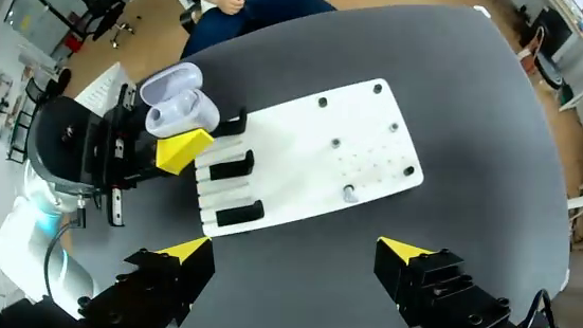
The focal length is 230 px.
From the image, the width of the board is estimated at 0.157 m.
